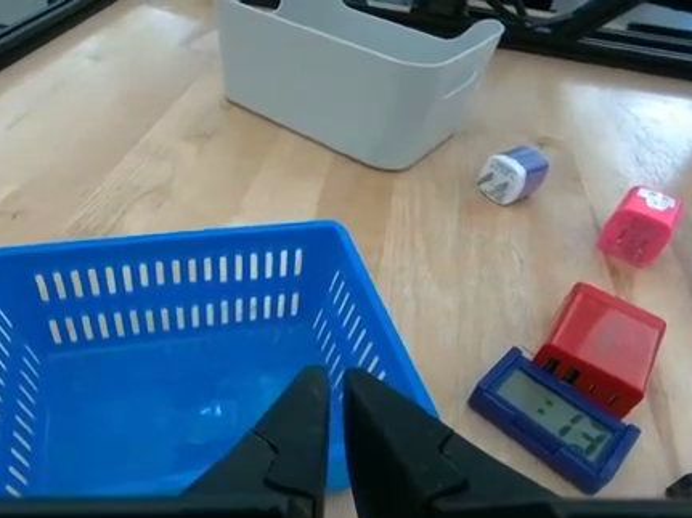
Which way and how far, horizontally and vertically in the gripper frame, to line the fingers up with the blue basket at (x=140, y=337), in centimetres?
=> 8.0 centimetres to the left, 4.9 centimetres down.
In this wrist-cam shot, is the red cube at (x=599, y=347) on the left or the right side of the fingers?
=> Right.
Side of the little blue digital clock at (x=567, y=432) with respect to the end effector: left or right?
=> Right.
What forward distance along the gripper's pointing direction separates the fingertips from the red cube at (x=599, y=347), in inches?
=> Roughly 4.8 inches.
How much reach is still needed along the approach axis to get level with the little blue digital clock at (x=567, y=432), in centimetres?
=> Roughly 9.4 centimetres.
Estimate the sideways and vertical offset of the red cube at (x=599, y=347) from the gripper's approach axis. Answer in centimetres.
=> 13.7 centimetres to the right, 5.1 centimetres down.
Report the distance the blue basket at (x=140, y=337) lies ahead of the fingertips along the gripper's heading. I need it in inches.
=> Roughly 5.1 inches.
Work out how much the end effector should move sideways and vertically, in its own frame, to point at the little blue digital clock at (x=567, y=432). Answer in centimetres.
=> 11.2 centimetres to the right, 7.7 centimetres down.
